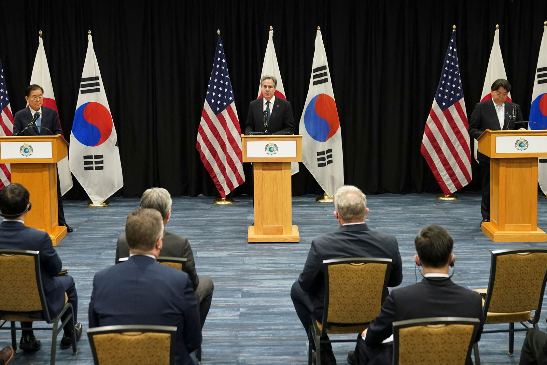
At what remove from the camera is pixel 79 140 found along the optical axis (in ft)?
27.1

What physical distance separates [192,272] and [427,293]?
1255mm

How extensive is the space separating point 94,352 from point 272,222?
13.5ft

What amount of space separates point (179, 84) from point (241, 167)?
64.9 inches

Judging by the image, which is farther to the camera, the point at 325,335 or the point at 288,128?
the point at 288,128

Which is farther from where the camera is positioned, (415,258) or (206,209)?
(206,209)

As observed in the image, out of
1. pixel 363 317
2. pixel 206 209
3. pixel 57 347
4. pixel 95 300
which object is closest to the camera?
pixel 95 300

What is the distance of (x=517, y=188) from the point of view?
6102 millimetres

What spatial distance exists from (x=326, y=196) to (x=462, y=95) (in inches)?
93.6

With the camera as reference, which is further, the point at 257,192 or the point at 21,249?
the point at 257,192

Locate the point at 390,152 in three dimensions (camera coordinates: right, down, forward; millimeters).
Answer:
(1806, -463, 9156)

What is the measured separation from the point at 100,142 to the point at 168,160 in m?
1.14

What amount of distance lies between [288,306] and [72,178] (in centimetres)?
556

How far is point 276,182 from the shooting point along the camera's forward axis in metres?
6.13

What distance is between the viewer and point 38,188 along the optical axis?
6.15 m

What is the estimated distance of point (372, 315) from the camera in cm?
311

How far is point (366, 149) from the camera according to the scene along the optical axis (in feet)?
30.0

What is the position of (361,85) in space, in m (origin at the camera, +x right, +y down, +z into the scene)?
(1.33, -1.47, 9.01)

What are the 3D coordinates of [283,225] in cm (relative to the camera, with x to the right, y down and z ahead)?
(10, 45, 628)

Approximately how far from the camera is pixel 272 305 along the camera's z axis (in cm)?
454

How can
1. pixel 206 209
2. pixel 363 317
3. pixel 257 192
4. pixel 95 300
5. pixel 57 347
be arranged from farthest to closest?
pixel 206 209
pixel 257 192
pixel 57 347
pixel 363 317
pixel 95 300

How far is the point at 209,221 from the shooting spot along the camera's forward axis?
292 inches

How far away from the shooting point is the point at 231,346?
151 inches
